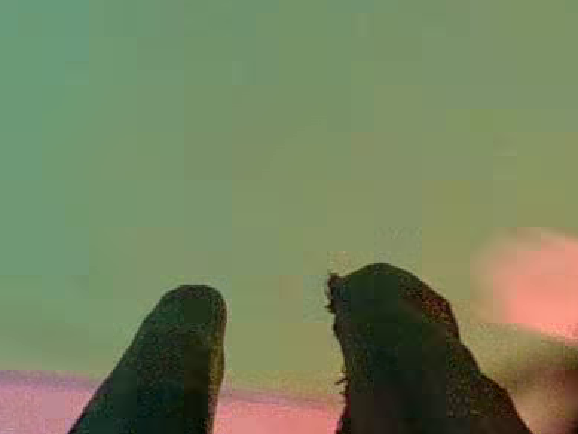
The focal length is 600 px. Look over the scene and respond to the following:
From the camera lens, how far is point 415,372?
6.9 centimetres

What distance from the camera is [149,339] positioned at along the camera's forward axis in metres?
0.077

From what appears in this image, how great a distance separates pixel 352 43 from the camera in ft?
0.564

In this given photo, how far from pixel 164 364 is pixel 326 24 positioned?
0.408 ft

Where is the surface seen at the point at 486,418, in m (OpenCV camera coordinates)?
(0.020, 0.021, 0.063)

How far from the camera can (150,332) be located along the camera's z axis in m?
0.079

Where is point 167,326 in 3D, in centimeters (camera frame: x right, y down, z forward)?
(-1.7, 1.5, 8.0)

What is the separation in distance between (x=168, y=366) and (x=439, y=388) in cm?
3.1

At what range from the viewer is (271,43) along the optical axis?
0.569 ft

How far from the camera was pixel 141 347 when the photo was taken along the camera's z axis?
0.245ft

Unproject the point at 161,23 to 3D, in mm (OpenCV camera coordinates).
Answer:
(-37, -55, 171)

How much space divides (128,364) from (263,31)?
12.3 centimetres

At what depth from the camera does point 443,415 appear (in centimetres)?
6.3

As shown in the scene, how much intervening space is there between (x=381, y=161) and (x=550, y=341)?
0.107 meters

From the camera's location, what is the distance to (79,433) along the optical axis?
63 millimetres

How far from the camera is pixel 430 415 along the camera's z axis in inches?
2.51
